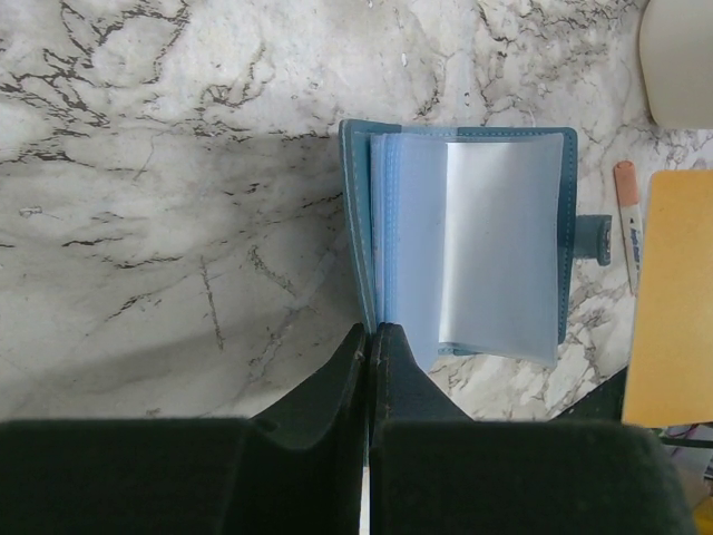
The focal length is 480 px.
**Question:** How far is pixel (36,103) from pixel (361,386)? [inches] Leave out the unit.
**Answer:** 4.0

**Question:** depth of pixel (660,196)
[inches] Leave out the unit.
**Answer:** 5.3

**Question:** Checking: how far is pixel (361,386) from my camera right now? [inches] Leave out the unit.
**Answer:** 3.7

